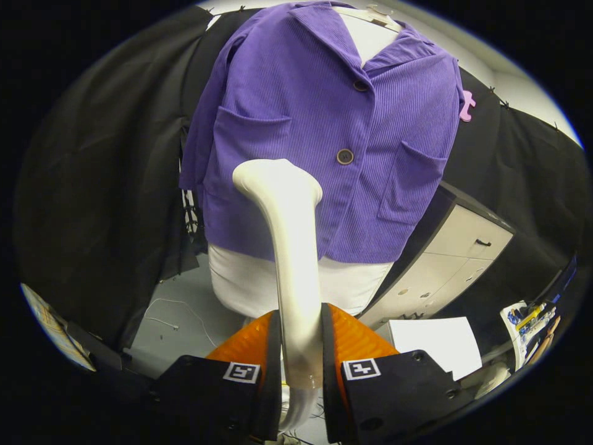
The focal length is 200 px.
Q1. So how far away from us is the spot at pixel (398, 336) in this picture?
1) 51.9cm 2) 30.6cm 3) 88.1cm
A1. 1

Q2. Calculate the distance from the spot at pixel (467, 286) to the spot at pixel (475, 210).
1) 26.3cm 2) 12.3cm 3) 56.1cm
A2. 3

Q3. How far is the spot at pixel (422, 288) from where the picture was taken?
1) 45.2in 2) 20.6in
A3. 2

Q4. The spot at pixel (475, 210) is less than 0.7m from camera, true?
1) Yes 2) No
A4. 1

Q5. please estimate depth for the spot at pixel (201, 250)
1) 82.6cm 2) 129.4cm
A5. 2

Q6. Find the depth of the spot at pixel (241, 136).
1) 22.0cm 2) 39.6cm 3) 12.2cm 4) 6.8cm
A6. 1

